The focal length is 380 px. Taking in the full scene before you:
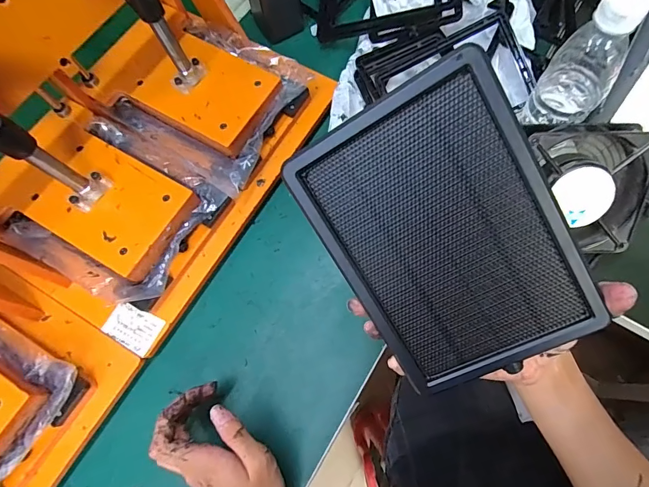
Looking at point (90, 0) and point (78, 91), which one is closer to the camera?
point (90, 0)

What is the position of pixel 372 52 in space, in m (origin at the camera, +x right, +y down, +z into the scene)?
(0.062, -0.238, 0.467)

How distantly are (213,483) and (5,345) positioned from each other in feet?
0.786

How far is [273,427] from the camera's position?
0.386 metres

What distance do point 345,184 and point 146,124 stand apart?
1.083 feet

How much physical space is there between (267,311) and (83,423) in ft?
0.636

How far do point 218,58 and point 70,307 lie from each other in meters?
0.309

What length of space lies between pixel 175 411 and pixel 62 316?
18.7cm

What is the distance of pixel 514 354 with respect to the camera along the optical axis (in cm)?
20.9

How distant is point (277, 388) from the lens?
395 millimetres

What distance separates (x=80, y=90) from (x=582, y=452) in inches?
22.67

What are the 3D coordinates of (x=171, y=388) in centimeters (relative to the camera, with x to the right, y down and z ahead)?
(-15.2, 14.7, 40.4)

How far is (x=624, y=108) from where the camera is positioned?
0.332 meters

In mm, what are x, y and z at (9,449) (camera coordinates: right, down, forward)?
(-267, 177, 359)

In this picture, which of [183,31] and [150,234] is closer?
[150,234]

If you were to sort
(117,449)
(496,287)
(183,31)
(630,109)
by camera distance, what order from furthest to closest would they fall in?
(183,31)
(117,449)
(630,109)
(496,287)

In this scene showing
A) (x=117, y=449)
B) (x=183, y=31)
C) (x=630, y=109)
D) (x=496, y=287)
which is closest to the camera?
(x=496, y=287)

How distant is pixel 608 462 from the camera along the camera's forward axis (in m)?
0.264

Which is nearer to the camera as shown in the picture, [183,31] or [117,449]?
[117,449]

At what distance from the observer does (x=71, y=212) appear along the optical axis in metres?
0.401

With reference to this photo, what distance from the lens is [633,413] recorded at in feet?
2.067

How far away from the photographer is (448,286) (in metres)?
0.213

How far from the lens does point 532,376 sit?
0.828 ft
